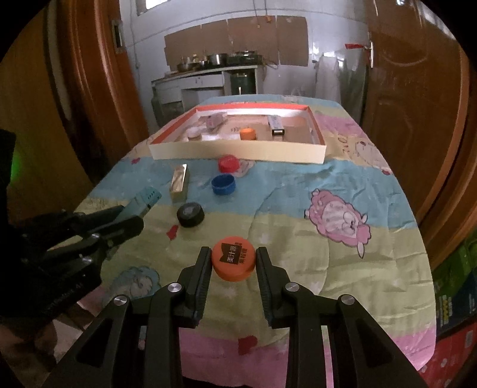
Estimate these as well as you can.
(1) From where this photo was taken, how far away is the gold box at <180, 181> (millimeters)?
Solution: 234 mm.
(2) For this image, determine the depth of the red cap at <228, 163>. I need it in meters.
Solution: 0.259 m.
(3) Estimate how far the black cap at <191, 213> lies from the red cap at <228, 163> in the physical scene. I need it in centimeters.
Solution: 10.1 cm.
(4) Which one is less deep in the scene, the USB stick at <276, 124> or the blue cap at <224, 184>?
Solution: The blue cap.
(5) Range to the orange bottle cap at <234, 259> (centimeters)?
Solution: 11.5 cm.
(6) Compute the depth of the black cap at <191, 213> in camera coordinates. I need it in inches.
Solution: 7.7 in.
